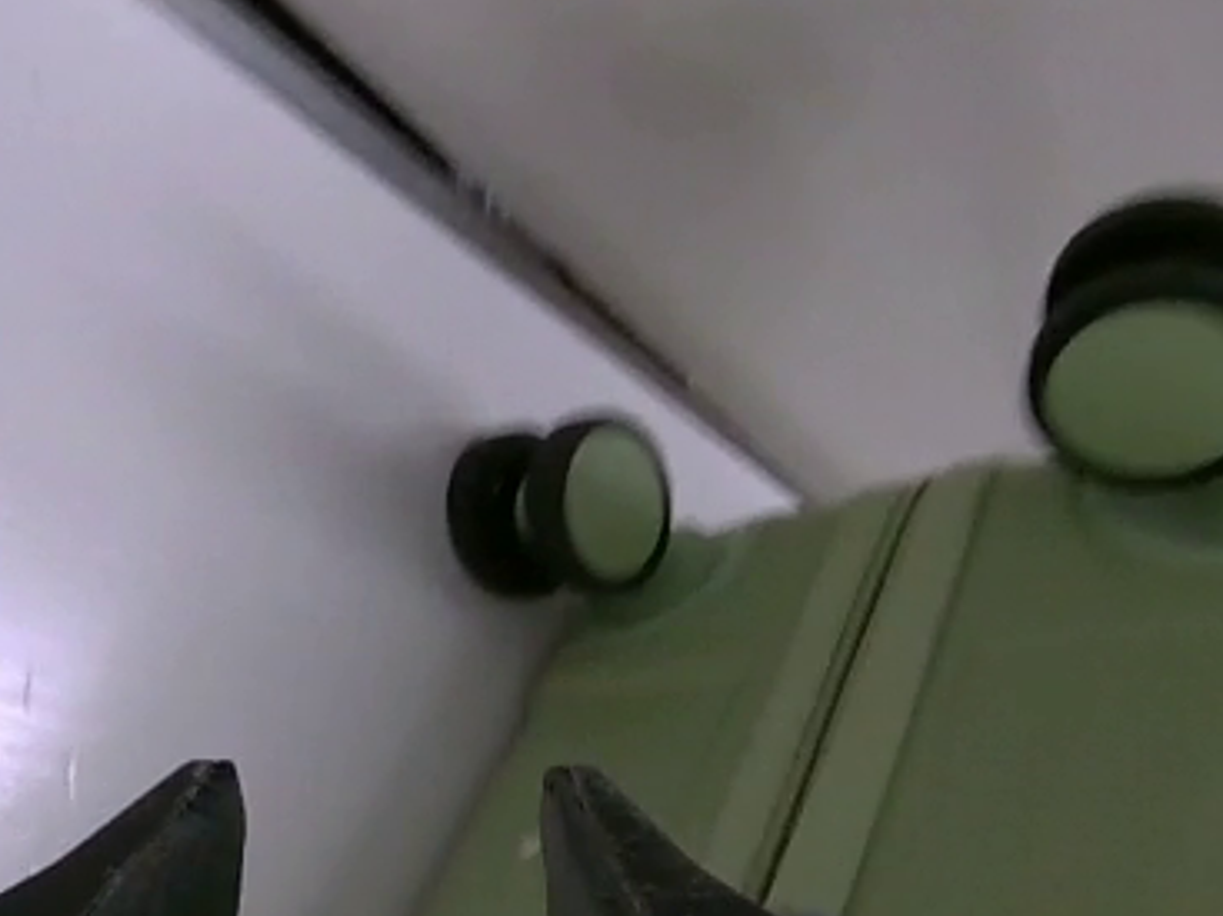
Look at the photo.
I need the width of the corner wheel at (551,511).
4.9 cm
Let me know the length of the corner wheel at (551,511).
7.3 cm
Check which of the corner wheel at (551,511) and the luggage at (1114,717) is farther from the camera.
the corner wheel
